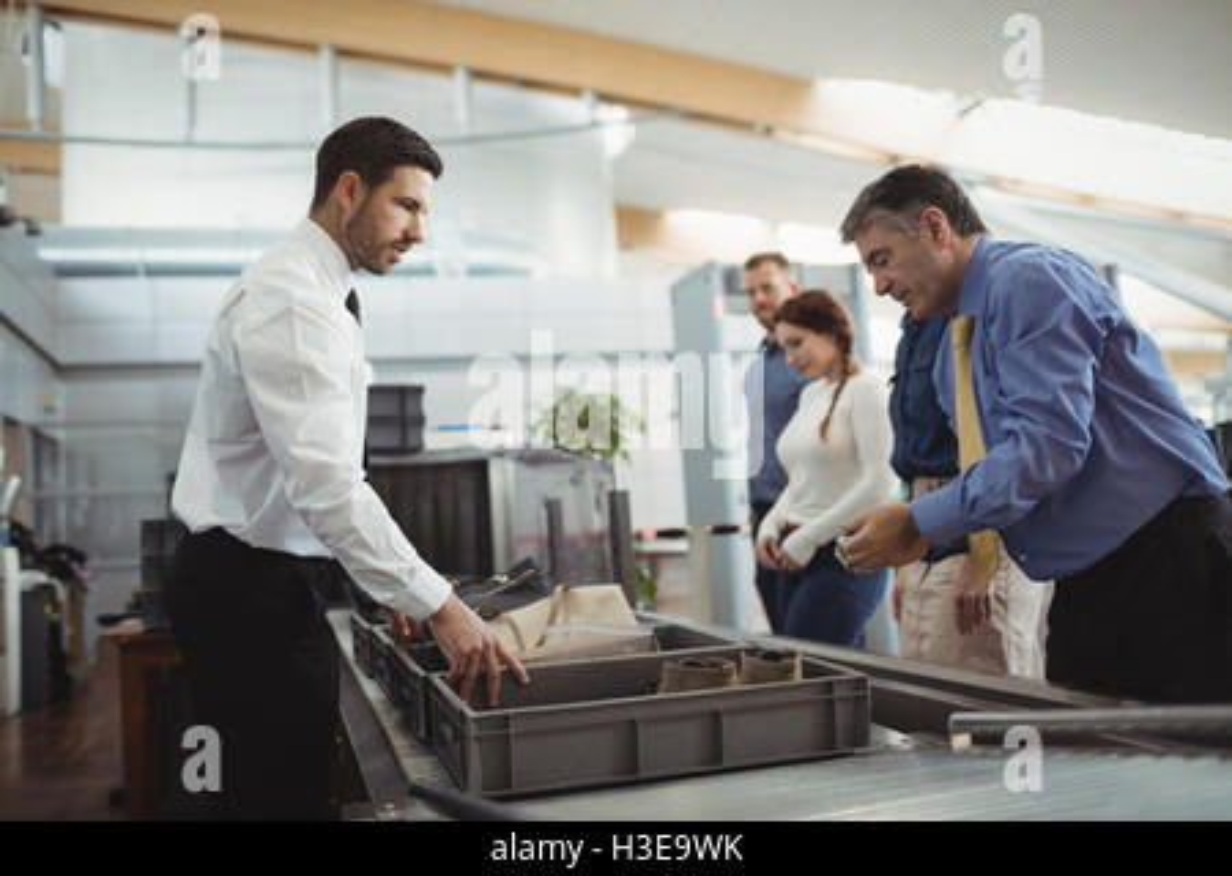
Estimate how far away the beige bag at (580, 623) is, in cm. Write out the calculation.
Edge pixels: (490, 627), (636, 613)
True size ≈ 18.7 cm
Apparent size = √((636 - 490)² + (627 - 613)²) = 147 px
Focal length ≈ 940 px
Distance from the camera = focal length · true size / apparent size = 940 · 18.7 / 147 = 119.6 cm
